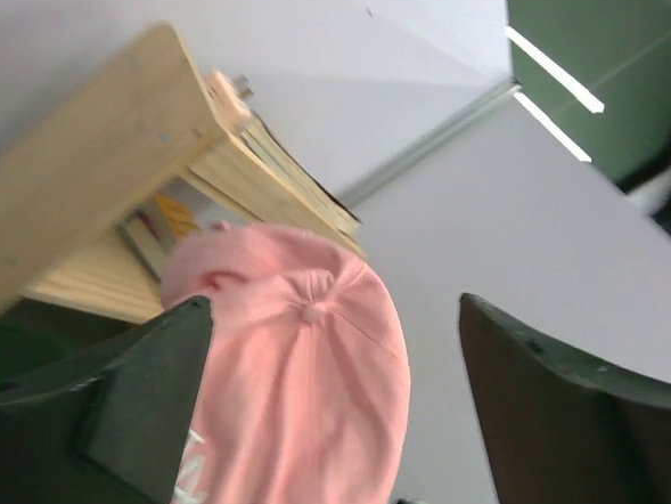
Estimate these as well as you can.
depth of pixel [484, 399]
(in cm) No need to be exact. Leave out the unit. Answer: 12
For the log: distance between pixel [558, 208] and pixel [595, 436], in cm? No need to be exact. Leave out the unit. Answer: 92
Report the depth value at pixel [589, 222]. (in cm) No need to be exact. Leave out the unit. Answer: 86
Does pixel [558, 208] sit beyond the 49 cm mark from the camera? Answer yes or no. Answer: Yes.
